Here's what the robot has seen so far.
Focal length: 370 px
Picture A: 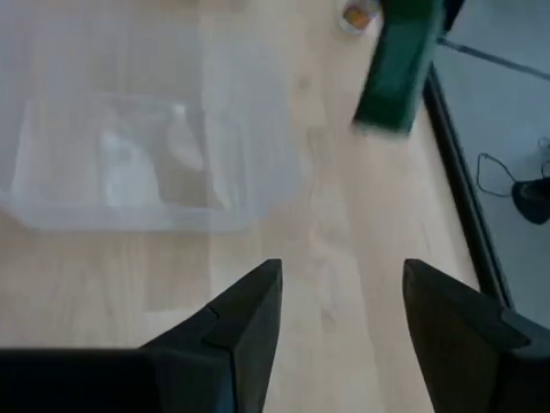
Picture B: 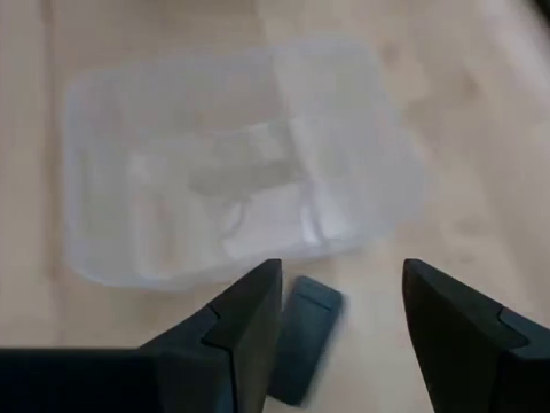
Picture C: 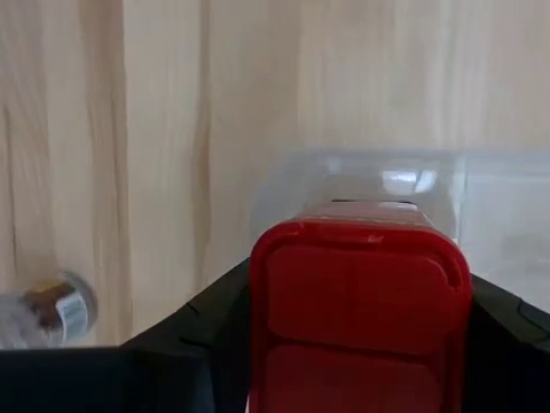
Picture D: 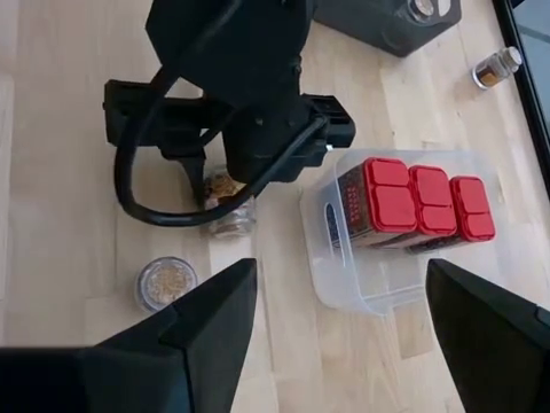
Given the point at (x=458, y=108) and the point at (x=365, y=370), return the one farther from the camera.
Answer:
The point at (x=458, y=108).
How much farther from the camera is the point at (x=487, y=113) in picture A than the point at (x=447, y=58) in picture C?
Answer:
190.4 cm.
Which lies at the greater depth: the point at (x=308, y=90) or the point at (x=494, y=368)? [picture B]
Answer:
The point at (x=308, y=90).
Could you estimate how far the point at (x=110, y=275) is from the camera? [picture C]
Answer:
22.5 cm.
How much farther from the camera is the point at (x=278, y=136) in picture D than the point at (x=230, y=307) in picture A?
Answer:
15.4 cm.
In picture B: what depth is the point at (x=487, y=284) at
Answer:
27.0 cm.
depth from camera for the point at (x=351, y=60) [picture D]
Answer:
45.5 cm.
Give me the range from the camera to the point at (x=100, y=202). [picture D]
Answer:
30.6 cm.
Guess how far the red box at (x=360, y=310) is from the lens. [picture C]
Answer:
7.7 cm.
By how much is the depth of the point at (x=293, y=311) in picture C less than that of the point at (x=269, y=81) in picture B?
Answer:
26.1 cm.
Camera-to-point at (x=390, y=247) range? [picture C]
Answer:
7.4 cm.
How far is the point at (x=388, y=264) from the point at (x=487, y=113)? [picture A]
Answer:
213.9 cm.
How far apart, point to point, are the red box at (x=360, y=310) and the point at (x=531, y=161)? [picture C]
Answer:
15.4 cm.
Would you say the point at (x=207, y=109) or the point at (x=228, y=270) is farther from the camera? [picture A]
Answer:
The point at (x=207, y=109).
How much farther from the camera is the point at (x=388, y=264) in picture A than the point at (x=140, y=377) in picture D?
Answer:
32.3 cm.
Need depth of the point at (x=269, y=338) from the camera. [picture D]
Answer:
33.0 cm.
